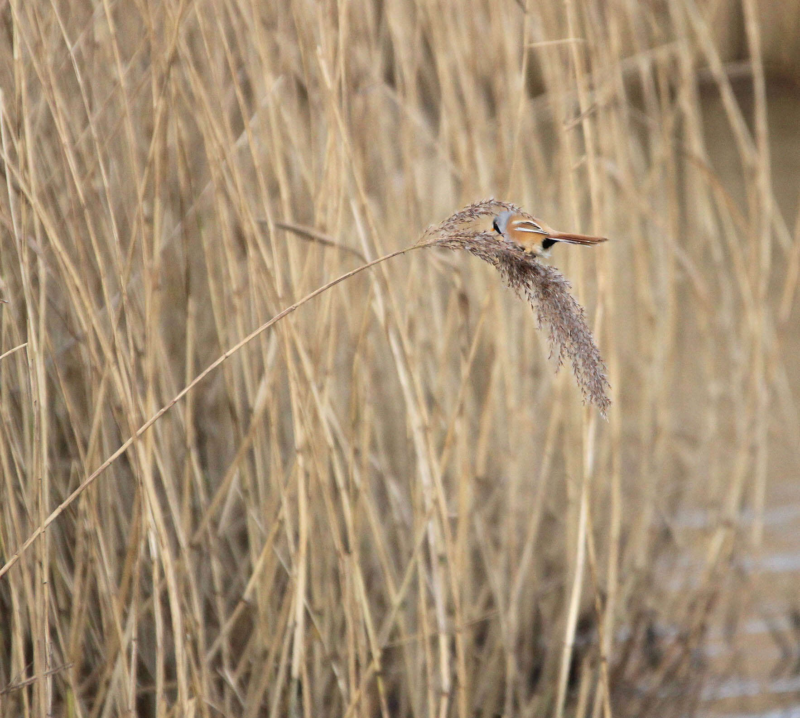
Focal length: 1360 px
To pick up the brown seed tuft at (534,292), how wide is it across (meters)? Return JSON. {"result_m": 0.05}
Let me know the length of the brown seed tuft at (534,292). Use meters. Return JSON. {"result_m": 0.29}
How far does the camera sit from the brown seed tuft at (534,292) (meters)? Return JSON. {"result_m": 1.60}
